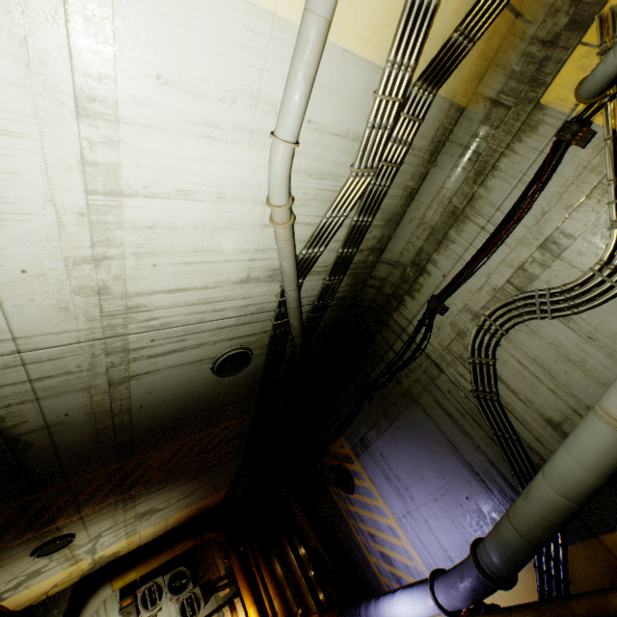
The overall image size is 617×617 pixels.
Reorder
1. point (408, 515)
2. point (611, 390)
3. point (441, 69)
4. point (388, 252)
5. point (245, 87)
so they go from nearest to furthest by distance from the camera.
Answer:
point (245, 87) < point (611, 390) < point (441, 69) < point (388, 252) < point (408, 515)

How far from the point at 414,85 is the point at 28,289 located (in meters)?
4.89

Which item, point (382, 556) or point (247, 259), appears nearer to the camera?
point (247, 259)

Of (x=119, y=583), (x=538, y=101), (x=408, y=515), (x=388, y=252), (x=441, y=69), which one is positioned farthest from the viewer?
(x=119, y=583)

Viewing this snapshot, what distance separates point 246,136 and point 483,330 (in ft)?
15.0

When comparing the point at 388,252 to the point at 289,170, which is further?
the point at 388,252

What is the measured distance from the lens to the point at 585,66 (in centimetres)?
380

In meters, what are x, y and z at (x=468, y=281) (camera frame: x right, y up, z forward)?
(2.74, 0.47, 5.30)

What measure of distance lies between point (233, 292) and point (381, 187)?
8.99ft

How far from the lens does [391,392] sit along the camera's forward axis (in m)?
7.00

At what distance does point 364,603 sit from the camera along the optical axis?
7082 millimetres

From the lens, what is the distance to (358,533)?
8703 millimetres

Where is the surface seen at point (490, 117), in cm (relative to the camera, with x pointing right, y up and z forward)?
(273, 288, 464)

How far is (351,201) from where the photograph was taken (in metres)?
4.52

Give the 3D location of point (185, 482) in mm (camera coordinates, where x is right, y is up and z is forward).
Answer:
(-3698, -5235, 9281)

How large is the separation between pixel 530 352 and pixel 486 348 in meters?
0.61

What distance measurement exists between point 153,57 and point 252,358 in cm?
475

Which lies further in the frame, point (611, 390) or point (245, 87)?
point (611, 390)

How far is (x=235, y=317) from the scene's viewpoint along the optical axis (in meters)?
5.15

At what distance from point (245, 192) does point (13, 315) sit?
279 centimetres

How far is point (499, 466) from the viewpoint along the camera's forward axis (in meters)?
5.30

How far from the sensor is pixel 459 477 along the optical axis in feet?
19.5

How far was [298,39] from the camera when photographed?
2.71 m
